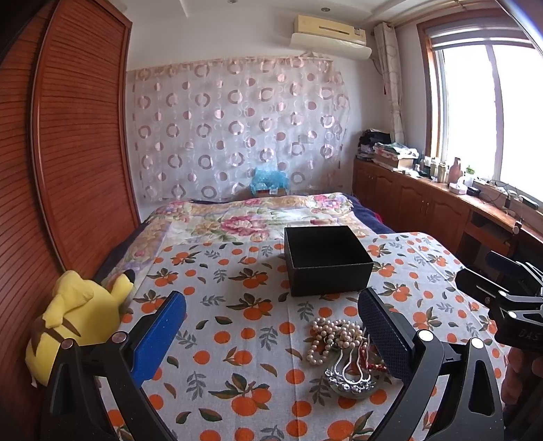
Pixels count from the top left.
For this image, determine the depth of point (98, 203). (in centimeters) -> 78.0
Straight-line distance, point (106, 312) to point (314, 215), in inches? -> 47.0
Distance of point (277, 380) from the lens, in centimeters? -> 18.9
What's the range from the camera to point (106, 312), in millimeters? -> 415
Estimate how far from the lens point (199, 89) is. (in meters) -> 1.711
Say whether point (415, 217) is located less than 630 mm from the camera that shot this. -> Nope.
